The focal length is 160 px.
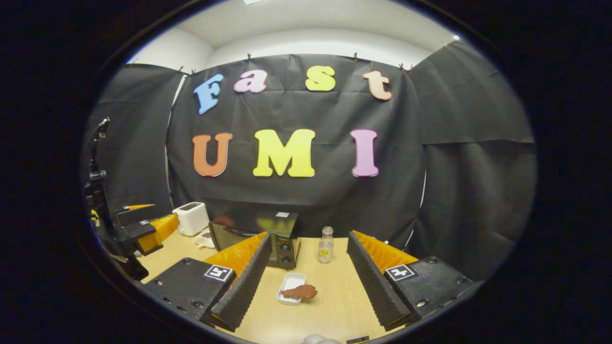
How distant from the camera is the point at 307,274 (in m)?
0.46

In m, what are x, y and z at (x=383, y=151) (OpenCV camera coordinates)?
(0.463, -0.174, 0.807)

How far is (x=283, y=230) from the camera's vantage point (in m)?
0.50

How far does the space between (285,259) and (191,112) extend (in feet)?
4.06

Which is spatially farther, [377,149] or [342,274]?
[377,149]

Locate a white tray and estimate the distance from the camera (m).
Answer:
(294,281), 0.402 m

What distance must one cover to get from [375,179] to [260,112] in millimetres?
842

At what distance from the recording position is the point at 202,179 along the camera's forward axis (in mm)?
848

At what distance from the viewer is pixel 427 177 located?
0.77 metres

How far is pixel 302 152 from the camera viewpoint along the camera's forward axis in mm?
847

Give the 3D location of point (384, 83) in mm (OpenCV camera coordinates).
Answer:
(560, -754, 774)

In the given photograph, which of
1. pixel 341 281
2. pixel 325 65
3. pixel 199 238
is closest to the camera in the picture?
pixel 341 281

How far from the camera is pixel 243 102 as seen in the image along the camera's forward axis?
0.82 metres

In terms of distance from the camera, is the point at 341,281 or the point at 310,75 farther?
the point at 310,75

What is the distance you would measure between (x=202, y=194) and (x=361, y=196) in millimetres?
1038

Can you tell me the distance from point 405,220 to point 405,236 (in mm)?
154

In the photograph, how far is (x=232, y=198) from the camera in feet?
2.82

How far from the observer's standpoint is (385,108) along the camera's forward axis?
786 millimetres
